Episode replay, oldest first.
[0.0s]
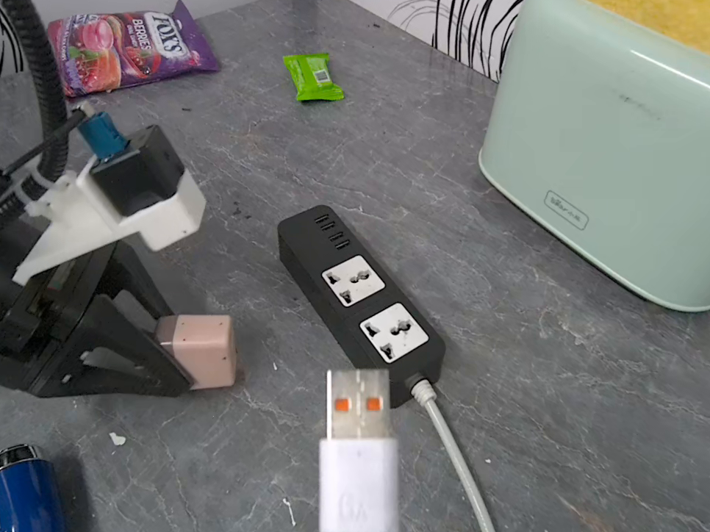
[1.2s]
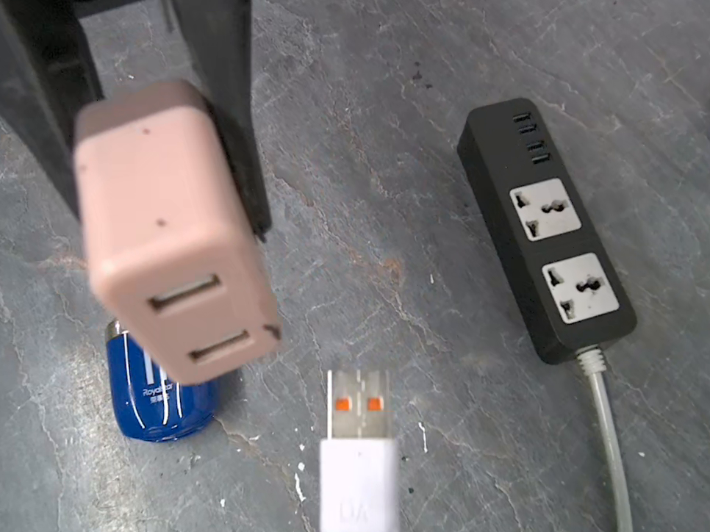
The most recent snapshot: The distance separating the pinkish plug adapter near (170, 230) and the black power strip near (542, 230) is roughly 25.8cm.
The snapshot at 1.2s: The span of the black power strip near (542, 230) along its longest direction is 15.6cm.
